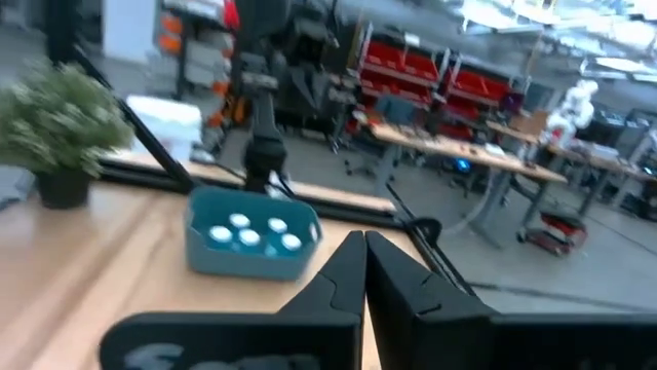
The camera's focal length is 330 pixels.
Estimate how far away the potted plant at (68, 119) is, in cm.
45.3
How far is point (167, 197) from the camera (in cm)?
65.2
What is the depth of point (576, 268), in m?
3.03
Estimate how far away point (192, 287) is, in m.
0.45
